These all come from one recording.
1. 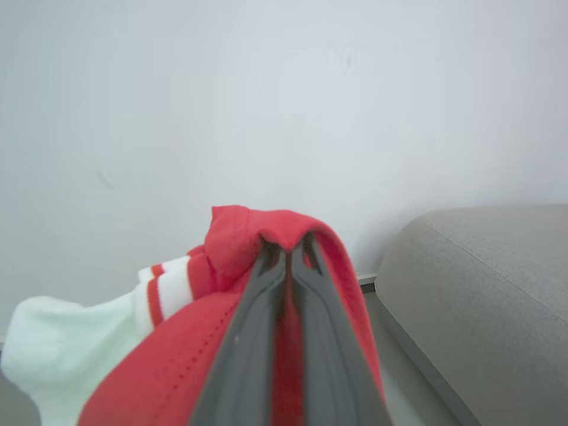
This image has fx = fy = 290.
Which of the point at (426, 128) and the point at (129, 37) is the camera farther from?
the point at (426, 128)
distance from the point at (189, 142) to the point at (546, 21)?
86.7 cm
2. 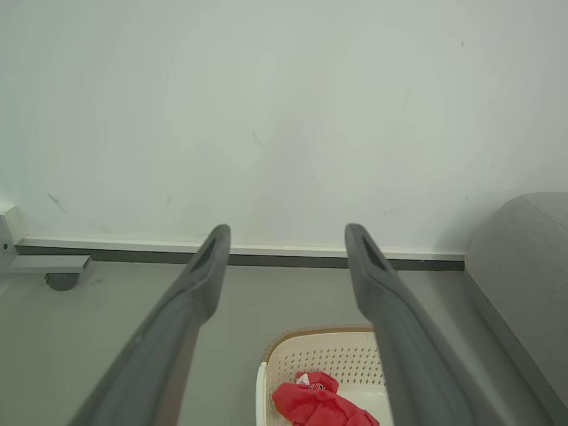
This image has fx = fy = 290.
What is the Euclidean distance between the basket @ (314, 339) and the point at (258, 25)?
56.0 cm
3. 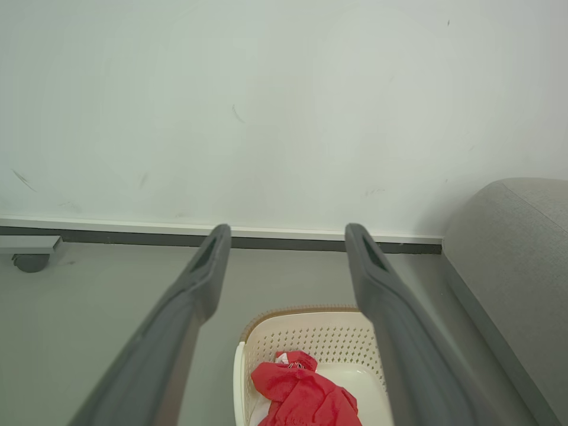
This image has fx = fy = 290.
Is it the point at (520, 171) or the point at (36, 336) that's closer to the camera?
the point at (36, 336)
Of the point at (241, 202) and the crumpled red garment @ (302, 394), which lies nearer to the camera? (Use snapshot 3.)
the crumpled red garment @ (302, 394)
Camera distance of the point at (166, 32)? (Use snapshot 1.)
39.6 cm
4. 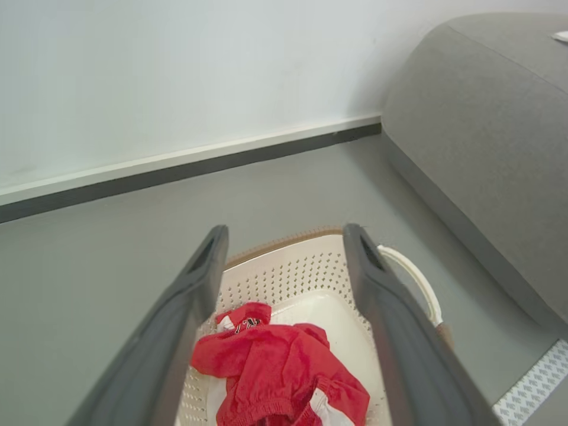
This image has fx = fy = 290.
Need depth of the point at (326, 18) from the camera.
51.0 cm
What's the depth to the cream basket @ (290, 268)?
40.4 cm
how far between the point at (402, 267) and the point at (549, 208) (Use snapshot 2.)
36.6 cm
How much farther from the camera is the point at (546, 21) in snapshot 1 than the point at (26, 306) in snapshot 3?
11.3 cm
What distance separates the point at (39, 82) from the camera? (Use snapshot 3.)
51.5 cm
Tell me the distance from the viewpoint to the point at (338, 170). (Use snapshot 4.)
68.2 cm
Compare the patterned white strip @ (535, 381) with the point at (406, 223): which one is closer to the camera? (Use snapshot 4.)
the patterned white strip @ (535, 381)
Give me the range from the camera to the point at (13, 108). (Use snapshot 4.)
38.9 cm
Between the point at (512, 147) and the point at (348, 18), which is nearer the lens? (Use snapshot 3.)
the point at (348, 18)
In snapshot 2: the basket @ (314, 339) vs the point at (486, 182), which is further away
the point at (486, 182)
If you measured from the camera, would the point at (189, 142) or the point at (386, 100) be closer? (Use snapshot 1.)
the point at (189, 142)
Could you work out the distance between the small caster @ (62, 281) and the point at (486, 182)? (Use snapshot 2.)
103.7 cm
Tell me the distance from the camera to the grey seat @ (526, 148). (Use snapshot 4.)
38.3 cm
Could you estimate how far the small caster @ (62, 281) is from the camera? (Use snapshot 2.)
62.5 cm
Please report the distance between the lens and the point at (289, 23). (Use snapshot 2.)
52.6 cm
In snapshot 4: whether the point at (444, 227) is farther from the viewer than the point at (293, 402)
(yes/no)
yes
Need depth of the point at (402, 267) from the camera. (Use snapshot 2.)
82.0 cm
